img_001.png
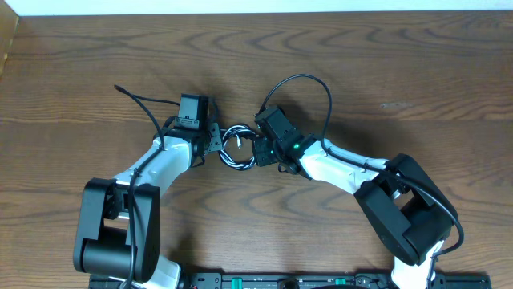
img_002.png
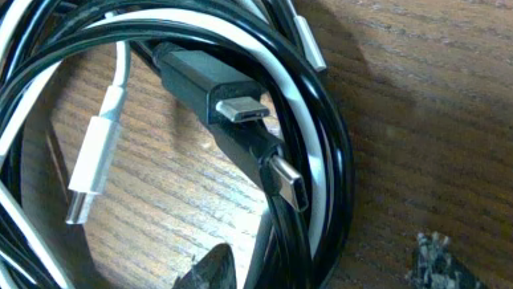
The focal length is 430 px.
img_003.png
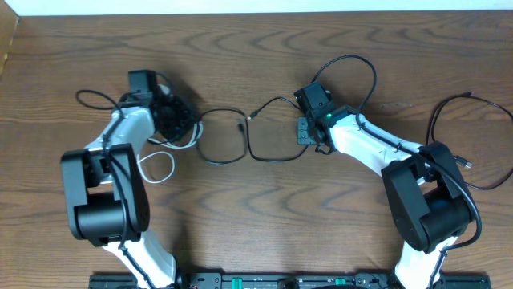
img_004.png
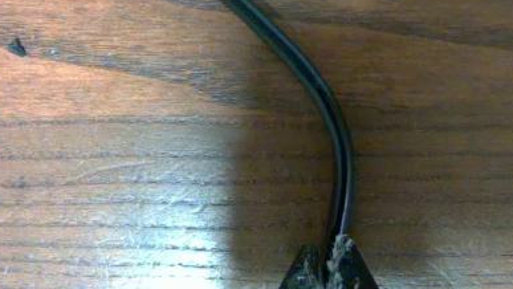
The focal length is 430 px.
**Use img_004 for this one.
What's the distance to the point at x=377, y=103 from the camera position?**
9.3 centimeters

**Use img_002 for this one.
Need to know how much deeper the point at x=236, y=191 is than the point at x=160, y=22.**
2.7 centimeters

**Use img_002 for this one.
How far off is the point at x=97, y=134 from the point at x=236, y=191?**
4.0 centimeters

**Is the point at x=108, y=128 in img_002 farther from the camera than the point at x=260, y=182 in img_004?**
yes

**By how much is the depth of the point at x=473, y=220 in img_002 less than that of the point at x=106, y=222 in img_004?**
2.2 centimeters

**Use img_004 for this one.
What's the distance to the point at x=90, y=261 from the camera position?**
11.2 centimeters

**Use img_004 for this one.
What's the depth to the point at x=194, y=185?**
10.4 centimeters

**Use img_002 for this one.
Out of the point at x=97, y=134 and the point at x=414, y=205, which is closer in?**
the point at x=414, y=205

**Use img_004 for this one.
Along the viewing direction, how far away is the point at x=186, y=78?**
10.1 centimeters

